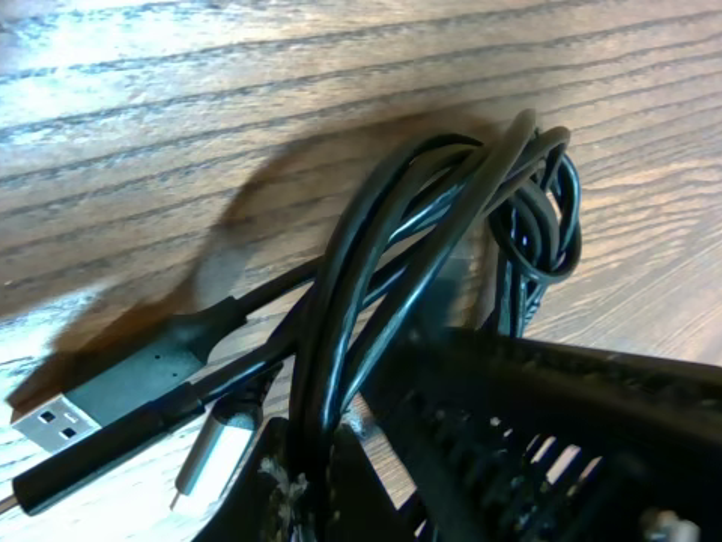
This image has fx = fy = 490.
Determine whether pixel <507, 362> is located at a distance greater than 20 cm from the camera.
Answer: no
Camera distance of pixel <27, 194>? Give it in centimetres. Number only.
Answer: 7.8
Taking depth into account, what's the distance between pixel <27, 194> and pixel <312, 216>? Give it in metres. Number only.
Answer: 0.062
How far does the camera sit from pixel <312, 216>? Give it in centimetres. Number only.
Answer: 12.1
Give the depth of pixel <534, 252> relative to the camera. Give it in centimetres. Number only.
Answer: 16.2
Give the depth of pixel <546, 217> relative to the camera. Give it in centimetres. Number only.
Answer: 15.3
